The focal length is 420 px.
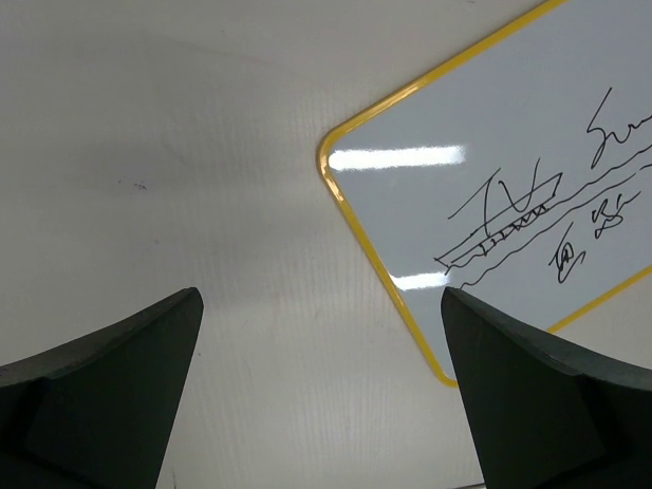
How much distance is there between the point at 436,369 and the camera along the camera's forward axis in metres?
0.304

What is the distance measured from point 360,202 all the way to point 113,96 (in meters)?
0.153

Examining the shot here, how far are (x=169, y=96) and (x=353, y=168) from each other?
113 mm

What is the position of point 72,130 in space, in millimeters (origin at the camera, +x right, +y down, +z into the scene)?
(-140, -63, 226)

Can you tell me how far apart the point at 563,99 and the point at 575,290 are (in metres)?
0.138

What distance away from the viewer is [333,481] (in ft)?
1.038

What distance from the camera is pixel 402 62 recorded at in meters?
0.246

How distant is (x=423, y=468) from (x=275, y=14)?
339 millimetres

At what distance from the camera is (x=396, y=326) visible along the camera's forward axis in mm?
290

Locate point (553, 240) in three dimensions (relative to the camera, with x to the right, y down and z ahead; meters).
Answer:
(0.161, -0.003, 0.292)

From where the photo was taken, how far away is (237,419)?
11.37 inches

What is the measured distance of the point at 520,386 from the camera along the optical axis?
0.091m

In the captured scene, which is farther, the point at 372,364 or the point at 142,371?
the point at 372,364

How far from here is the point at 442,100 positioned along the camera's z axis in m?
0.254

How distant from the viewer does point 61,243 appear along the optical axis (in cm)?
24.0

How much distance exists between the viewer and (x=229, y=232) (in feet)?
0.835

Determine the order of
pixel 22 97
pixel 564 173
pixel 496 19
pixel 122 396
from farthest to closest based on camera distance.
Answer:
pixel 564 173 → pixel 496 19 → pixel 22 97 → pixel 122 396

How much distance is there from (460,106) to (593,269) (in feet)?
0.532

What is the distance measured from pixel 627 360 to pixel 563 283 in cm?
10.2

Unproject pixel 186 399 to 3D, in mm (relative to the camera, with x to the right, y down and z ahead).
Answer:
(-95, 106, 279)

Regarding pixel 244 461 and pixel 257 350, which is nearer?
pixel 257 350

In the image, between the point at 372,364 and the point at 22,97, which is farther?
the point at 372,364

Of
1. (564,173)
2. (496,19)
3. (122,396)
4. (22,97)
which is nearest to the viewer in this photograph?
(122,396)
